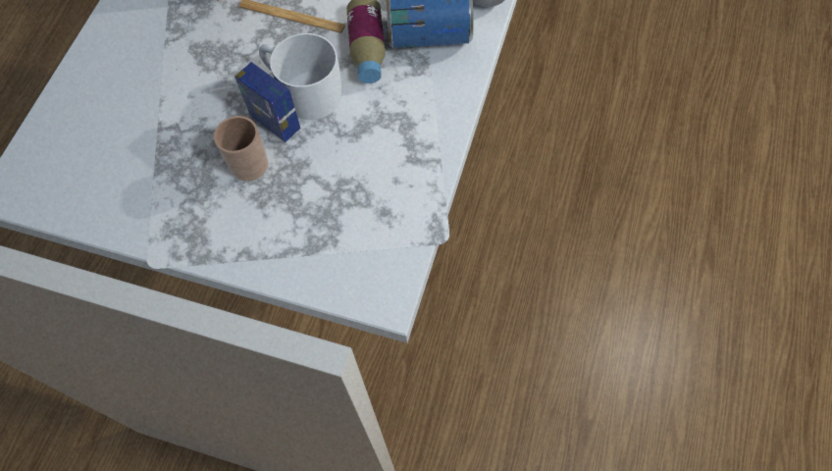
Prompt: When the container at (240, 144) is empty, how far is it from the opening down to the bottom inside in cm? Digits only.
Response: 6

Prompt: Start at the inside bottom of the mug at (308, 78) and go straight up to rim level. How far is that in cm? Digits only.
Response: 7

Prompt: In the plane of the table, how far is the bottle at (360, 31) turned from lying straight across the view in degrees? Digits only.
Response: 84

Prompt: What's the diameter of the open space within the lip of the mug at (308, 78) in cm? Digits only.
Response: 8

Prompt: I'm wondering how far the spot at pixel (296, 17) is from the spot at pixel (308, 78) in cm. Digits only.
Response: 11

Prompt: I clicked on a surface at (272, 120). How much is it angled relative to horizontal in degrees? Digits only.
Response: 90

